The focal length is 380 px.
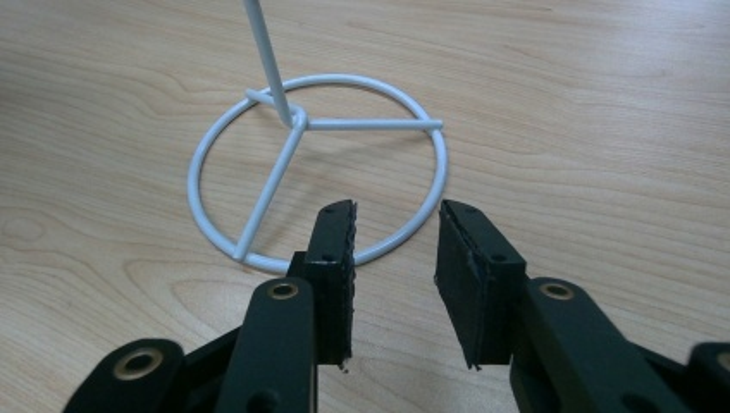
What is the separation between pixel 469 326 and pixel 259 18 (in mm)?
128

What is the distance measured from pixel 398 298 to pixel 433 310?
1.5cm

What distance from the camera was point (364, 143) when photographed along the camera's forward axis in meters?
0.206

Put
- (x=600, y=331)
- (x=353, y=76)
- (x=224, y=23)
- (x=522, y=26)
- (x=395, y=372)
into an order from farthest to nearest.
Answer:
(x=224, y=23) → (x=522, y=26) → (x=353, y=76) → (x=395, y=372) → (x=600, y=331)

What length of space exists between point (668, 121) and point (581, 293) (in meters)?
0.193

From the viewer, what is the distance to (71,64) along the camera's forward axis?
0.902 ft

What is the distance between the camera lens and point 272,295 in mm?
68

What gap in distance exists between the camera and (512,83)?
9.01 inches

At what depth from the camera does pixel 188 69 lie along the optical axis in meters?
0.260

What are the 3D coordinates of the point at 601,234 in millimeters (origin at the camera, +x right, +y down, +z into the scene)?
(105, 13, 164)

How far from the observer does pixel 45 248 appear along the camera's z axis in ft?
0.590

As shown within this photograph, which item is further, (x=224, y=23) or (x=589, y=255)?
(x=224, y=23)

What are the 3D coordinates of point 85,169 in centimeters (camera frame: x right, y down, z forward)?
(-15.7, -2.1, 21.0)

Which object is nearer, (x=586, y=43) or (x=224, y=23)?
(x=586, y=43)

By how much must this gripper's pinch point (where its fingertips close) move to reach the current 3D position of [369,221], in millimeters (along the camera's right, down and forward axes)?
(-7, 1, 64)

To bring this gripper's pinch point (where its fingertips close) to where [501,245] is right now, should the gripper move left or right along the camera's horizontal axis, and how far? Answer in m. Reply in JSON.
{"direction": "right", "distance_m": 0.020}

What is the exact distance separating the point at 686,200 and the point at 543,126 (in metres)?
0.073

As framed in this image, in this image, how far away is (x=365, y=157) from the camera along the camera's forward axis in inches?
7.89

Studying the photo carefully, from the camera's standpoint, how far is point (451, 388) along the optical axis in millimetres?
133

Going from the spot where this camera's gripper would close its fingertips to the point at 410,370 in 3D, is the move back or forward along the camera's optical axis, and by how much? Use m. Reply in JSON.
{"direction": "forward", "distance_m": 0.025}

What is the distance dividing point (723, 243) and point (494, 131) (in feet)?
0.360

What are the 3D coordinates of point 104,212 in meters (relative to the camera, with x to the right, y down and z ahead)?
(-0.133, 0.003, 0.191)

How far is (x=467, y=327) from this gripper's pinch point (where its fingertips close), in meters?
0.039

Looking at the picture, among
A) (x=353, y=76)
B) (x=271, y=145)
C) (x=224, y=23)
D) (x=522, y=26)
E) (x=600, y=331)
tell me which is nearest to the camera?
(x=600, y=331)

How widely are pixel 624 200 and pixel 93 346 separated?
0.240 meters

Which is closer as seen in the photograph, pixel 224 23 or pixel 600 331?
pixel 600 331

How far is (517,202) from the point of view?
6.98 inches
